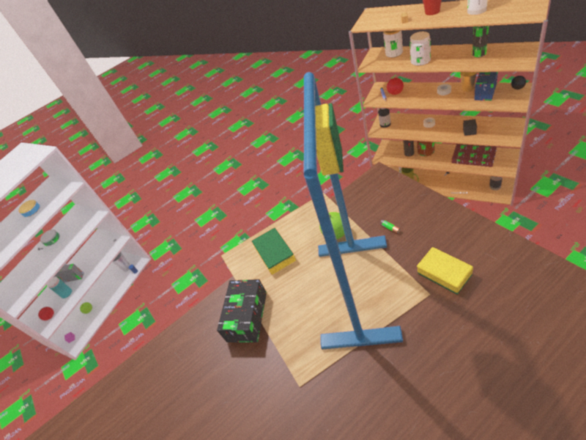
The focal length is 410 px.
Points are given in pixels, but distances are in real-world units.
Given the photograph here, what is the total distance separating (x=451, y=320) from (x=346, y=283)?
27.7cm

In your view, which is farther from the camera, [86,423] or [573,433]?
[86,423]

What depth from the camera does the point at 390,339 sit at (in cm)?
79.1

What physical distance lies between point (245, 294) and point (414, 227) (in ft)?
1.386

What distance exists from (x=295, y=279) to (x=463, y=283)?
360 mm

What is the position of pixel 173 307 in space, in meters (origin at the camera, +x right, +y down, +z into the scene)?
(-0.616, 0.453, 2.129)

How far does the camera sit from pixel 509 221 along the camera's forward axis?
6.407 ft

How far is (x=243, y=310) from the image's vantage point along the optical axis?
86.7 cm

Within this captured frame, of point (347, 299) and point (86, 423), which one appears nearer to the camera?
point (347, 299)

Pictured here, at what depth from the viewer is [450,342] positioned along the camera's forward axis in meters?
0.773

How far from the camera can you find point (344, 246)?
968 millimetres

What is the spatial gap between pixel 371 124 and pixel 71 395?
227.6cm

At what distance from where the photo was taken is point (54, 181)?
2033 millimetres

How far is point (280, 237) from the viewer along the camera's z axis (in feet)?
3.328

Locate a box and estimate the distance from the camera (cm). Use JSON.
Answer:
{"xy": [242, 311], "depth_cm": 86.6}

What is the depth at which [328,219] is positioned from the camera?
0.551m

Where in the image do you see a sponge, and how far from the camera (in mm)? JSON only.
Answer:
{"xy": [444, 270], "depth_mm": 840}

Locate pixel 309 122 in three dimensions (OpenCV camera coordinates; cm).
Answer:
(2.2, -13.1, 55.6)

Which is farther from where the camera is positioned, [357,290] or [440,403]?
[357,290]
